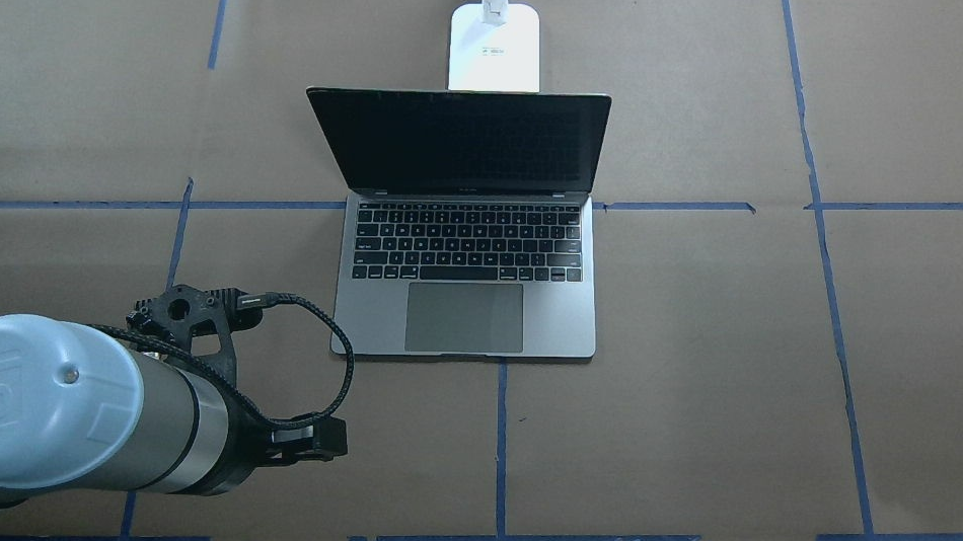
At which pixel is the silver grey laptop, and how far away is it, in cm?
(468, 226), 87.7 cm
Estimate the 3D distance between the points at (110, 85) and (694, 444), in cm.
88.6
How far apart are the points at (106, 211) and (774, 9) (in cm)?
94.1
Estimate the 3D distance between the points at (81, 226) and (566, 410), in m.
0.64
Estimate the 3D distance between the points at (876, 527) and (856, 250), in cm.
32.8
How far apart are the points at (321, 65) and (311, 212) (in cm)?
22.6
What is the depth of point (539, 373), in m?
0.82
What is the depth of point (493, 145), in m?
0.92
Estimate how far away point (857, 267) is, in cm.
87.0
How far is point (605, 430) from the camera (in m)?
0.80
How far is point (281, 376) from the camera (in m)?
0.82
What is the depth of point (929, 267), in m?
0.87
